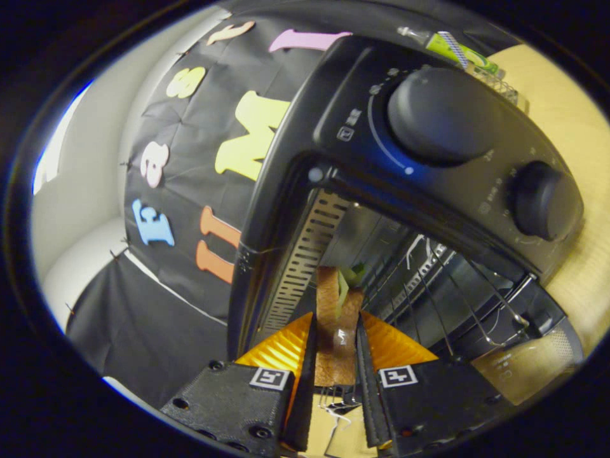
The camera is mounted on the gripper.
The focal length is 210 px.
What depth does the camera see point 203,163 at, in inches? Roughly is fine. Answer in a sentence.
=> Looking through the camera, point 203,163 is about 28 inches away.
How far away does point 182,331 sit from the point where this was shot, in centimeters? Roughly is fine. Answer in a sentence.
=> Looking through the camera, point 182,331 is about 78 centimeters away.
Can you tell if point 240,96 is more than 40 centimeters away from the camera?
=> Yes.
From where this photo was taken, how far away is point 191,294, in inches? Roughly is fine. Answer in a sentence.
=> The z-distance from the camera to point 191,294 is 37 inches.
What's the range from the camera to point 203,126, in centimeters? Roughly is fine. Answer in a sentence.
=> From the viewpoint of this photo, point 203,126 is 66 centimeters away.
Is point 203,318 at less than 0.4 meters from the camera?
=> No.
